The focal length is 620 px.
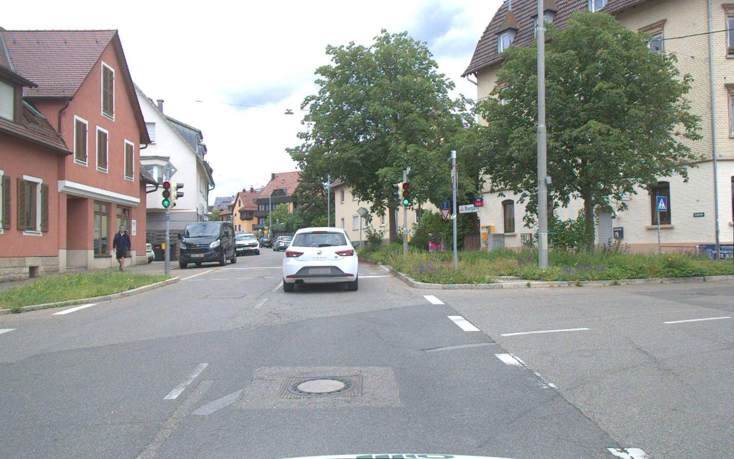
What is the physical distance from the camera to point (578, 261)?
17812 mm

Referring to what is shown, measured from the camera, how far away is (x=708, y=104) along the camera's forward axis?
26358 millimetres

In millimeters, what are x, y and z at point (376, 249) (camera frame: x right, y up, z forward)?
(164, -1035, 28578)

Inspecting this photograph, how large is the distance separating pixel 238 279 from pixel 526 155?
32.1ft

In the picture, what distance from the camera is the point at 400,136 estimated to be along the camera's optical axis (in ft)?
87.6

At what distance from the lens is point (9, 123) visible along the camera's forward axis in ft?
62.6

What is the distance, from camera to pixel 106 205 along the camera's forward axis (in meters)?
26.1

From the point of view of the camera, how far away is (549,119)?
19.1 metres

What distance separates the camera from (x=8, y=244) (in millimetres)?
18699

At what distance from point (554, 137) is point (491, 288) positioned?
7.87m

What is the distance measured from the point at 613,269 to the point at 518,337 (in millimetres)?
9343

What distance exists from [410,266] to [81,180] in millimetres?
13762

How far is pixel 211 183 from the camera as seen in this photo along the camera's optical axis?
52.4 meters

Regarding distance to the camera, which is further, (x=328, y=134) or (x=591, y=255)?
(x=328, y=134)

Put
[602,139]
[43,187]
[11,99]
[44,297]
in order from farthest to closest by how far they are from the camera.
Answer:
[43,187]
[11,99]
[602,139]
[44,297]

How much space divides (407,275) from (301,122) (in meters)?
17.2

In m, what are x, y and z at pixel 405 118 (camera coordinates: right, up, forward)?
(1.47, 4.66, 28.15)

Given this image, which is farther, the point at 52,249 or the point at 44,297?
the point at 52,249

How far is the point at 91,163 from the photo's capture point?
24.0m

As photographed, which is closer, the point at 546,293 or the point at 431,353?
the point at 431,353

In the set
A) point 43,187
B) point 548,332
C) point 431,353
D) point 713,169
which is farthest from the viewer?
point 713,169

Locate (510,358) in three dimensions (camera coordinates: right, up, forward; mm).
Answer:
(1542, -1414, 6922)

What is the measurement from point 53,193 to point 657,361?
20717 mm
